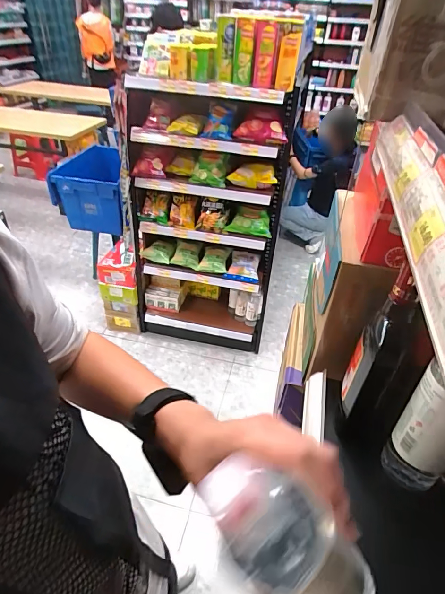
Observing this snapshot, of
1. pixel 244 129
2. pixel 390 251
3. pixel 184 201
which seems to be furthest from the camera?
pixel 184 201

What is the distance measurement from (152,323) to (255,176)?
948mm

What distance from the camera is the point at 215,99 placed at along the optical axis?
55.37 inches

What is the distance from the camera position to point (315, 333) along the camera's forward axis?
0.55 meters

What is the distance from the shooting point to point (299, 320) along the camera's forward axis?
2.380 ft

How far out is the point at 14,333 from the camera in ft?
0.90

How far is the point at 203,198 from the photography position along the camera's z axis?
1.65 m

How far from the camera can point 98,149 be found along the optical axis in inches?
97.12

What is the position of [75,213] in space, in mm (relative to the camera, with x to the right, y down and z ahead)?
(-817, -465, 2048)

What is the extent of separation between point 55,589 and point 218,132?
143.8cm

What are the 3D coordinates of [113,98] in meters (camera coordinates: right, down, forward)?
(-0.442, -0.805, 1.499)

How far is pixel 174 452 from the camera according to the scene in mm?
335

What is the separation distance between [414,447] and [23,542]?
0.37 meters

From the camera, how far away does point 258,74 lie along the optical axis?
1.32 m

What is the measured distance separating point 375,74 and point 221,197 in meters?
1.29

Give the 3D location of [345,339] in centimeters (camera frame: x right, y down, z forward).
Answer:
(17.8, 6.2, 53.5)

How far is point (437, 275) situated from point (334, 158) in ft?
8.00

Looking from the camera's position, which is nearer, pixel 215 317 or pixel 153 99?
pixel 153 99

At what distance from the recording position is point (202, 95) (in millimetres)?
1383

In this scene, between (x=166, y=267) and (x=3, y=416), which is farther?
(x=166, y=267)

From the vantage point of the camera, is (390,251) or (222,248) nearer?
(390,251)

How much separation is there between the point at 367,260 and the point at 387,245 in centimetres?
3.0

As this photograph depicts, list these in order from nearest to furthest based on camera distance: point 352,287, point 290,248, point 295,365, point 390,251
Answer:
point 390,251 < point 352,287 < point 295,365 < point 290,248
